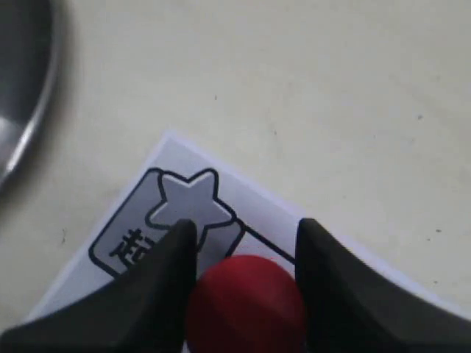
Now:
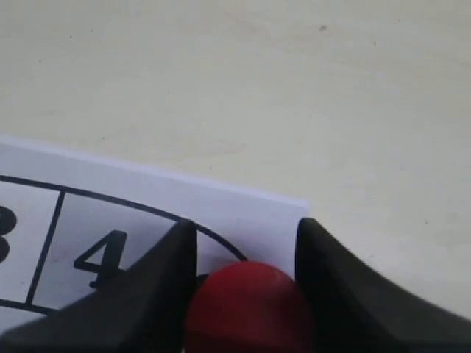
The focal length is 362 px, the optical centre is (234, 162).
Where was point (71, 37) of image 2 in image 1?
out of view
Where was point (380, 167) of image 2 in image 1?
out of view
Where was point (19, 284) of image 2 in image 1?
out of view
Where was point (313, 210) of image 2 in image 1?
out of view
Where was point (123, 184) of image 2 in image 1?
out of view
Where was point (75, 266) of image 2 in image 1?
out of view
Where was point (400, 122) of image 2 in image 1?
out of view
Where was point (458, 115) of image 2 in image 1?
out of view
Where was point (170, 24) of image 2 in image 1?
out of view
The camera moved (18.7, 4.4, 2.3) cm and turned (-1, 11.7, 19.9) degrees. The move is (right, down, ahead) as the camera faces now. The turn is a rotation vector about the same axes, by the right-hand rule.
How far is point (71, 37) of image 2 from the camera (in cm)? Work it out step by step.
Match in image 1: out of view, so can't triangulate
Depth by eye: about 16.7 cm
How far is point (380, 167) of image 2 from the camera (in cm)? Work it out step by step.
Match in image 1: out of view, so can't triangulate
Depth by eye: about 16.8 cm
